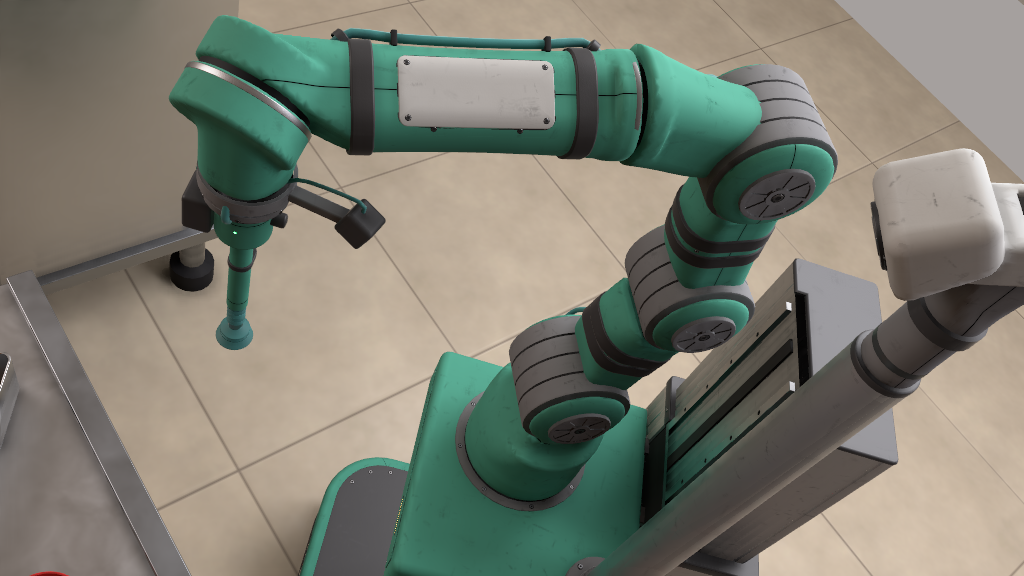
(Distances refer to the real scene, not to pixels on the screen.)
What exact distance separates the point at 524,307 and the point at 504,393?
1.352m

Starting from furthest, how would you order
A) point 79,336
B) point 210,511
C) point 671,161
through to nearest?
point 79,336 > point 210,511 > point 671,161

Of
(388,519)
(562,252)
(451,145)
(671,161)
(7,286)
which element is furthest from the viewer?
(562,252)

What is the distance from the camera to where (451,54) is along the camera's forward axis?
60.7 centimetres

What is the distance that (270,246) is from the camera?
230.5 centimetres

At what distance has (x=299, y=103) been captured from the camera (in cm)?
57.1

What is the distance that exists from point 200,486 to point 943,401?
2.065 meters

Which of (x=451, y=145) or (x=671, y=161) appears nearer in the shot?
(x=451, y=145)

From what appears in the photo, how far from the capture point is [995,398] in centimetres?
274.9

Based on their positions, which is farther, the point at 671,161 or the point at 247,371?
the point at 247,371

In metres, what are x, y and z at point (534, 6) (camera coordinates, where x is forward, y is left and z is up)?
(3.174, -0.078, 0.977)

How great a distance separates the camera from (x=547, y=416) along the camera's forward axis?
0.963 metres

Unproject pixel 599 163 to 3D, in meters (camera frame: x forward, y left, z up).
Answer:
(2.825, -0.270, 0.384)

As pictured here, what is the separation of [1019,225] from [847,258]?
2.528 metres

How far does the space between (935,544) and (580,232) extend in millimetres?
1254

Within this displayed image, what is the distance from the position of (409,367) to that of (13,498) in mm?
1298

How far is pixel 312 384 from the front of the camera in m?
2.126

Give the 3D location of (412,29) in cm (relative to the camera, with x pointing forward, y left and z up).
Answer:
(292.2, 31.8, 82.6)

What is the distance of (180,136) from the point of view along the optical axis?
1.717 meters

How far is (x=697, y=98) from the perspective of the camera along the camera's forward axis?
643mm

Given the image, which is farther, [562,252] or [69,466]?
[562,252]

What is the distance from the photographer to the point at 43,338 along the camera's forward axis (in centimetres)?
105.0

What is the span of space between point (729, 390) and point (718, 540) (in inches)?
6.78
